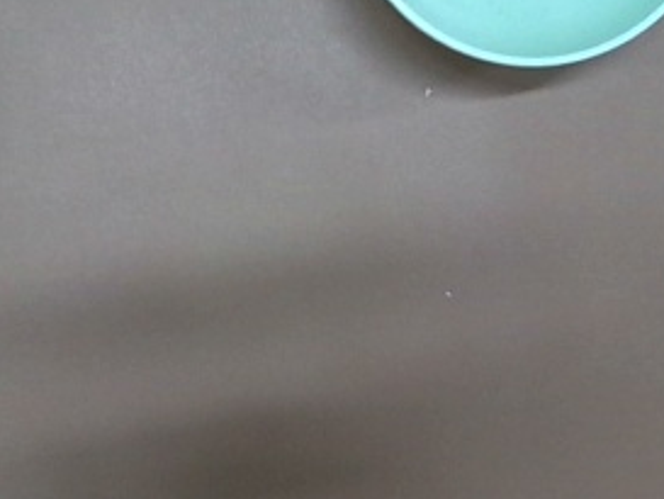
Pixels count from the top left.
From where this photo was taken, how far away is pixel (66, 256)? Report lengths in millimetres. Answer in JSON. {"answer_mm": 374}
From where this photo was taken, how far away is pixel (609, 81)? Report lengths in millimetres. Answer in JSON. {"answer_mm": 388}
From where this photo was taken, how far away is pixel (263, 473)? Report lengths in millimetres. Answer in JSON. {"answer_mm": 389}
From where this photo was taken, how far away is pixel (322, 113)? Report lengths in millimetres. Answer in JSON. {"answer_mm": 378}
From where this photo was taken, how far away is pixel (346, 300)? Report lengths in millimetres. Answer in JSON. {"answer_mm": 386}
